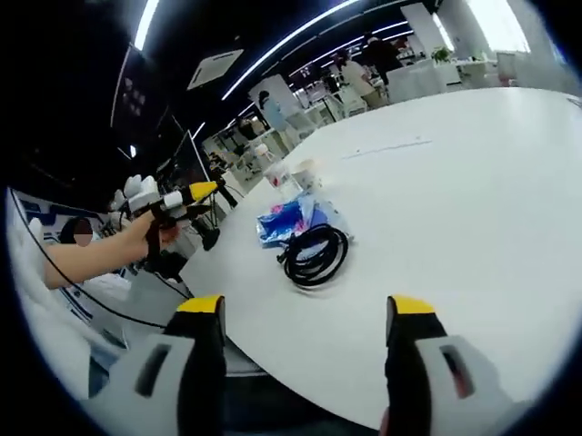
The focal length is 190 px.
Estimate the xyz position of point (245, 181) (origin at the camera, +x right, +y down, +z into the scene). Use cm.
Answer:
(-131.8, -77.8, 449.0)

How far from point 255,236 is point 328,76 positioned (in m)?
3.731

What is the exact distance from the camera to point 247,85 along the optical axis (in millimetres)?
4621

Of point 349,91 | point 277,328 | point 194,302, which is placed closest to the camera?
point 194,302

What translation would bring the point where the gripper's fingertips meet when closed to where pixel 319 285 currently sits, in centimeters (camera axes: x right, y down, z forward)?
(1.7, 5.1, 13.8)

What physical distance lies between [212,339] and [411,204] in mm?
323

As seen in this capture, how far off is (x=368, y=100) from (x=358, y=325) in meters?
3.037

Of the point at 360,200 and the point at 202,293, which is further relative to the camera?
the point at 202,293

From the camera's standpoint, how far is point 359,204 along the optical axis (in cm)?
36.4

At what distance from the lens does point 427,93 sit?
1040mm

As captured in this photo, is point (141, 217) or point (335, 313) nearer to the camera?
point (335, 313)

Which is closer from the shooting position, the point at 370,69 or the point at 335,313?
the point at 335,313

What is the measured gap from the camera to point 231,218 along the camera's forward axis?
72.7cm

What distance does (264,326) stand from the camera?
0.252 meters

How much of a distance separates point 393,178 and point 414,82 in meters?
1.404

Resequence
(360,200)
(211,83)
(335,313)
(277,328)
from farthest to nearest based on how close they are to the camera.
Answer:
(211,83) > (360,200) > (277,328) > (335,313)

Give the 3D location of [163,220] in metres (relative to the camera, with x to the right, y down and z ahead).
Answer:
(-0.246, 0.013, 0.280)

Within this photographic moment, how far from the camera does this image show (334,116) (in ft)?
11.314

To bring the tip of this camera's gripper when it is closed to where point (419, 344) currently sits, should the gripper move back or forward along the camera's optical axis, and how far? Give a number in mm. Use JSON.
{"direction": "back", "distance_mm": 77}

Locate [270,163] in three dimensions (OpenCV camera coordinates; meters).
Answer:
(-0.075, -0.127, 0.469)

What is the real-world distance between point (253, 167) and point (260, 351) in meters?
4.661

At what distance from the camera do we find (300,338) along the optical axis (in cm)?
20.9

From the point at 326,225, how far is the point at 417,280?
170mm

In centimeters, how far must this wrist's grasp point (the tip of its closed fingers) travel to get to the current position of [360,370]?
11.9

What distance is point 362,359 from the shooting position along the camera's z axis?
15.0 cm

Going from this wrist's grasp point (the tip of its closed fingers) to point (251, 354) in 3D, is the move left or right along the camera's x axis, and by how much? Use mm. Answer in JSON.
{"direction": "left", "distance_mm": 82}

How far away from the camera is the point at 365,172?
17.71 inches
